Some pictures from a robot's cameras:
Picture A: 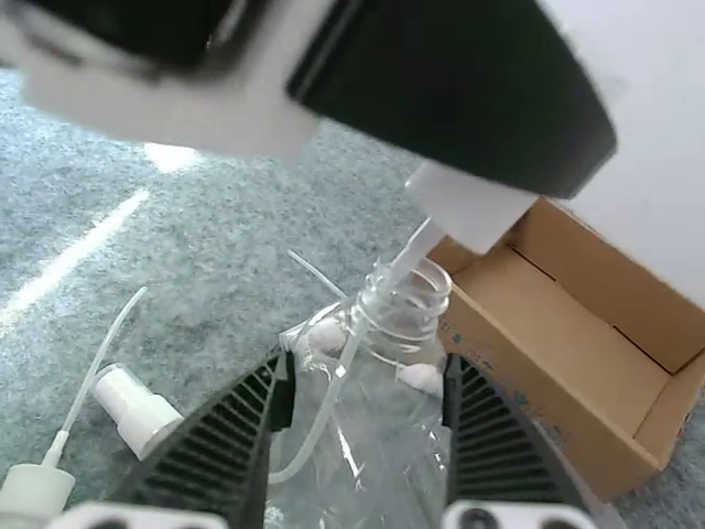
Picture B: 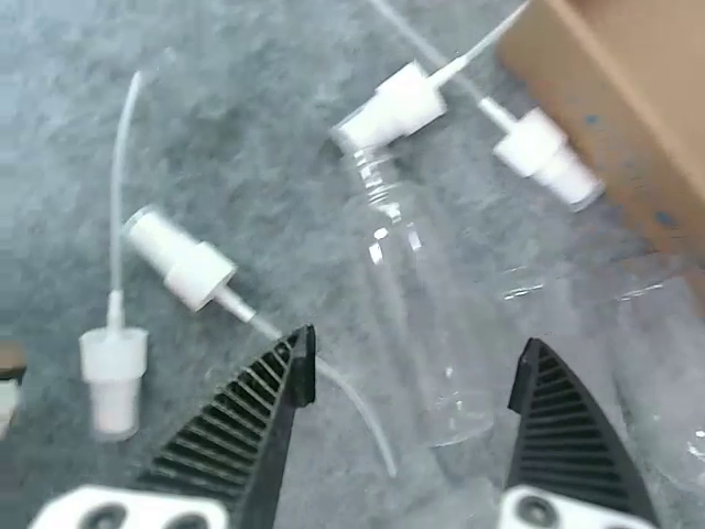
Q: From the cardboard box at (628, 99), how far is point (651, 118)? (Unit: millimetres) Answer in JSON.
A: {"result_mm": 10}
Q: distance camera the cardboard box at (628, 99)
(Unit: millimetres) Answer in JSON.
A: {"result_mm": 164}
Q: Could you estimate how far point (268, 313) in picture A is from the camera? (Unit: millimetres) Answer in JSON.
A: {"result_mm": 277}
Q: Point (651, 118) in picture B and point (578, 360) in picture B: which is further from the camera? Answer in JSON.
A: {"result": "point (578, 360) in picture B"}
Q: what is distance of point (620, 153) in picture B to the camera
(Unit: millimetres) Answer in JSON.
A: {"result_mm": 188}
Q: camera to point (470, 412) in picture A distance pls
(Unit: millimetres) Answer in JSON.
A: {"result_mm": 103}
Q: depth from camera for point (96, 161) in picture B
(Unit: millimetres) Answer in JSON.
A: {"result_mm": 203}
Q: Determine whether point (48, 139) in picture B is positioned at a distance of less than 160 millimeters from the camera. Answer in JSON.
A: {"result": false}
